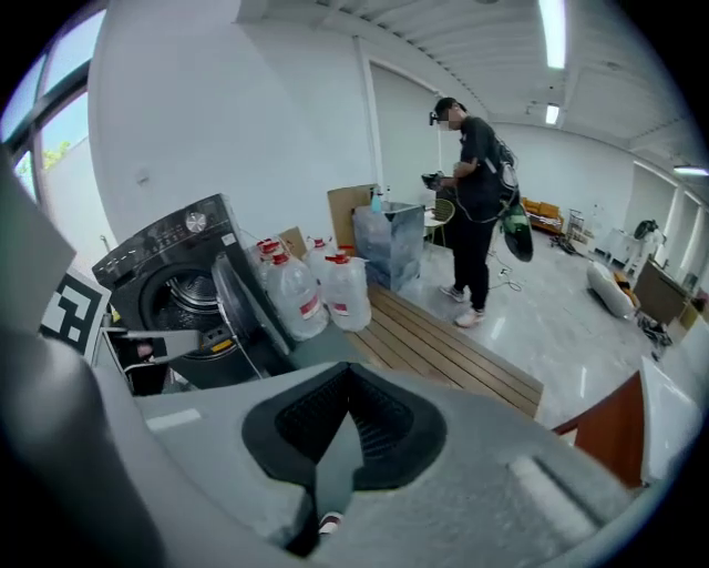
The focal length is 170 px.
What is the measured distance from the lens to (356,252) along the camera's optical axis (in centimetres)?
178.3

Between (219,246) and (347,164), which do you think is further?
(347,164)

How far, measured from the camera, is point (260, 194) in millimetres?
1051

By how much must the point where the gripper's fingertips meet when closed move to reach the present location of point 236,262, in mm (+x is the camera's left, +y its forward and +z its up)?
(402, 420, 120)

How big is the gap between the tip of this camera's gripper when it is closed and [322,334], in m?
0.90

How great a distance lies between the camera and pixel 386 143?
1.48 m

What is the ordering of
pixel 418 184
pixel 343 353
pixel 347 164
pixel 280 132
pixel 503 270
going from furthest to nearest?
pixel 418 184 > pixel 503 270 > pixel 347 164 > pixel 280 132 > pixel 343 353

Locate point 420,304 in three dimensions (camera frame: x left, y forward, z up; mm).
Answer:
(-617, 1424, -209)

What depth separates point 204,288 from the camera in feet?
1.57

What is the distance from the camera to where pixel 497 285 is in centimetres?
149.2

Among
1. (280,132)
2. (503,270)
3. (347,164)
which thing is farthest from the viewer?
(503,270)

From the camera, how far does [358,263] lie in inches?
36.20

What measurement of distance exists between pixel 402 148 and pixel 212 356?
250.4 cm

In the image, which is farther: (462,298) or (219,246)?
(462,298)

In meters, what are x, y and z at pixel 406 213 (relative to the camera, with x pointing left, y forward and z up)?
(-0.443, 1.267, 0.549)

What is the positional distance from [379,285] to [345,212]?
77.2cm

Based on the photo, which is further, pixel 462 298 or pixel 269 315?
pixel 462 298

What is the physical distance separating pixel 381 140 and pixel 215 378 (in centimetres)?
232.2

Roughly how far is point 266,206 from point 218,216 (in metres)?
0.79

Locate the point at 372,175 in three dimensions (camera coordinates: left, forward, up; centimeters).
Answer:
(-22.1, 155.6, 108.9)

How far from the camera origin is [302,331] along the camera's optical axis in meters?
0.88

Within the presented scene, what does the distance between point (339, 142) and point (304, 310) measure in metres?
1.41

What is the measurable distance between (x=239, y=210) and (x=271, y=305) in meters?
0.79

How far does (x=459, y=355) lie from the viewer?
33.55 inches

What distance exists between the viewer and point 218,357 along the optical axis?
0.59 metres

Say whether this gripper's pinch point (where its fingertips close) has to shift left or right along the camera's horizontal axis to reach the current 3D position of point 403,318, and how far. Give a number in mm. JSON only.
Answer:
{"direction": "right", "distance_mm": 380}

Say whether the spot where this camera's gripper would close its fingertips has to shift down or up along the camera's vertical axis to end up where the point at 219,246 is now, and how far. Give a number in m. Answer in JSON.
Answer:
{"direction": "up", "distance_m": 0.168}
